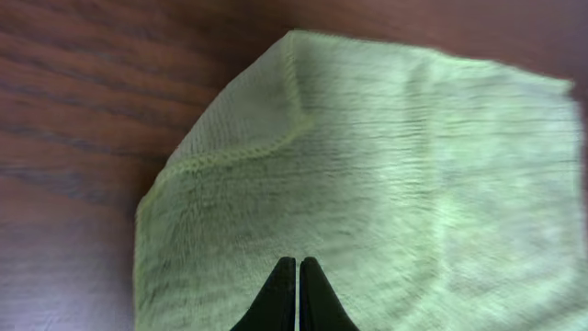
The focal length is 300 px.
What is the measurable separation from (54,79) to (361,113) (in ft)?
0.411

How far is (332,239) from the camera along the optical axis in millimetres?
138

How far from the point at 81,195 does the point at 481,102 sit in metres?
0.214

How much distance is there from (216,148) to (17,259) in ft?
0.238

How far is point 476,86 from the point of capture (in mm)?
184

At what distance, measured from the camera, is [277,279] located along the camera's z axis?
2.98 inches

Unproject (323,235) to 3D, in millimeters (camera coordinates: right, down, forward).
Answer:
(13, 32, 137)

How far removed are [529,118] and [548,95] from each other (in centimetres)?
3.0

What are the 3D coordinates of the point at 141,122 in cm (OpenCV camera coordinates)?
(-5.8, -1.6, 11.1)

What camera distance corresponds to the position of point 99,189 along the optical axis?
10.4cm

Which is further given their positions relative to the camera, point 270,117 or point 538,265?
point 538,265

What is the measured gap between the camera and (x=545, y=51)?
216 mm

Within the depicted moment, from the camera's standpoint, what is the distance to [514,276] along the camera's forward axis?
18.8cm

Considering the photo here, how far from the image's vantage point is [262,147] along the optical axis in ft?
0.422

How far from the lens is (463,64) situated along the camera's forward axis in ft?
0.594

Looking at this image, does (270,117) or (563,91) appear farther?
(563,91)

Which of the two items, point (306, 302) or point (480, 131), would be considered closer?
point (306, 302)

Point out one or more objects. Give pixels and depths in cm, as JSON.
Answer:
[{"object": "blurred cloth", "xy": [386, 165], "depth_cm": 15.3}]
